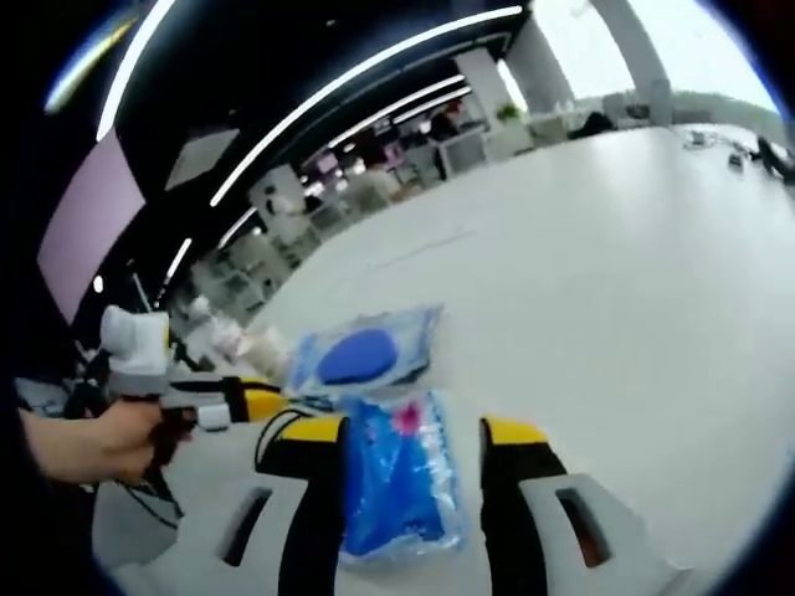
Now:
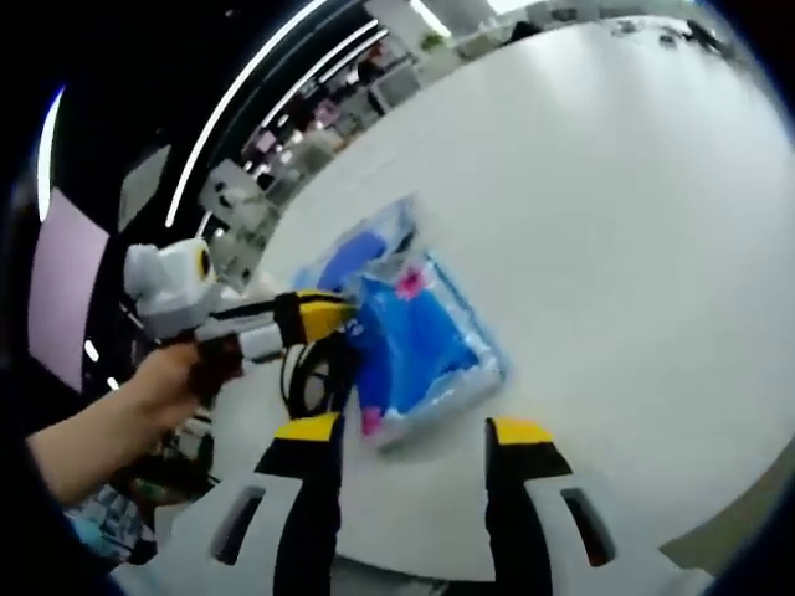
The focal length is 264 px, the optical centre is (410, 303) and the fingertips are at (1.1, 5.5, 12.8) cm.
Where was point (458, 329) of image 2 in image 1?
[434, 489]
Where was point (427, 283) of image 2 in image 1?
[424, 424]
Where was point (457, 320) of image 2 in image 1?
[436, 479]
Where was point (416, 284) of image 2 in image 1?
[413, 422]
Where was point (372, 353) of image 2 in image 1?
[352, 479]
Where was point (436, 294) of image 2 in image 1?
[426, 445]
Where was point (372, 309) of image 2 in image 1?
[359, 440]
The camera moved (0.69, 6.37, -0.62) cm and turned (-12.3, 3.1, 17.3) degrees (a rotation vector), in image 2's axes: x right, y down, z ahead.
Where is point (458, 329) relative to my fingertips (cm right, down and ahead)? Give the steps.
Match in image 1: (434, 489)
Lens distortion: too large to triangulate
Depth by eye: about 15.9 cm
Right of the camera = (x - centre x) * depth / focal length = (458 - 410) * 15.9 / 264 = 2.9 cm
Down from the camera = (y - centre y) * depth / focal length = (329 - 303) * 15.9 / 264 = 1.6 cm
From the fingertips = (right, down, depth) - fingertips = (2.9, 1.6, 15.9) - (1.1, 5.5, 12.8) = (1.8, -3.9, 3.1) cm
Between the fingers? no
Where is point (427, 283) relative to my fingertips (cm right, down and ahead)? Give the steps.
Match in image 1: (424, 424)
Lens distortion: too large to triangulate
Depth by eye: about 19.9 cm
Right of the camera = (x - centre x) * depth / focal length = (427 - 410) * 19.9 / 264 = 1.3 cm
Down from the camera = (y - centre y) * depth / focal length = (283 - 303) * 19.9 / 264 = -1.5 cm
From the fingertips = (right, down, depth) - fingertips = (1.3, -1.5, 19.9) - (1.1, 5.5, 12.8) = (0.2, -7.0, 7.1) cm
Between the fingers? no
